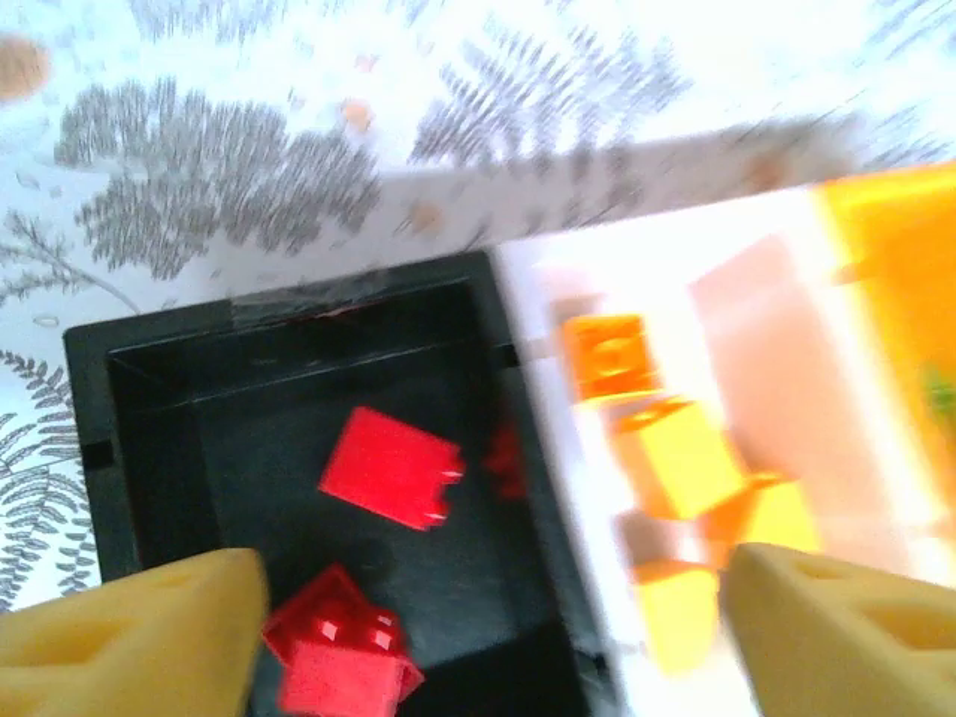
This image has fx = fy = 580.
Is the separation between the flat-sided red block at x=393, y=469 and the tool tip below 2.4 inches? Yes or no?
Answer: No
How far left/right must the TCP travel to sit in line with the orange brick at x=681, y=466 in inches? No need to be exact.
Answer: Right by 3 inches
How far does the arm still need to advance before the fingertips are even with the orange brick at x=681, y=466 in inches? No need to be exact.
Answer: Approximately 4 inches
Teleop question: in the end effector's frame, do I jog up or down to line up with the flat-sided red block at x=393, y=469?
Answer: Down
